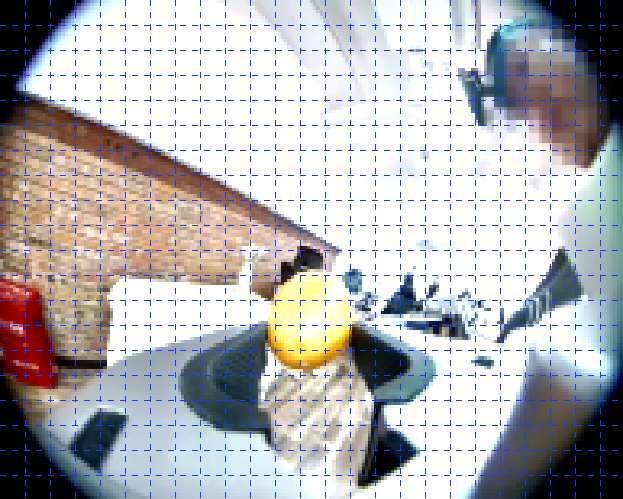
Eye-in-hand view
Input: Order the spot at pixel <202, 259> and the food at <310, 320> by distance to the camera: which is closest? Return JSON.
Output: {"answer": "food at <310, 320>"}
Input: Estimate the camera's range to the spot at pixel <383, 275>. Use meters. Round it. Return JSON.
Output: {"answer_m": 6.1}
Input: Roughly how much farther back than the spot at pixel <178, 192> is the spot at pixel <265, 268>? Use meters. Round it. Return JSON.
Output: {"answer_m": 0.8}
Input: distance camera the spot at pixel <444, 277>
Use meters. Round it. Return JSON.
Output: {"answer_m": 4.8}
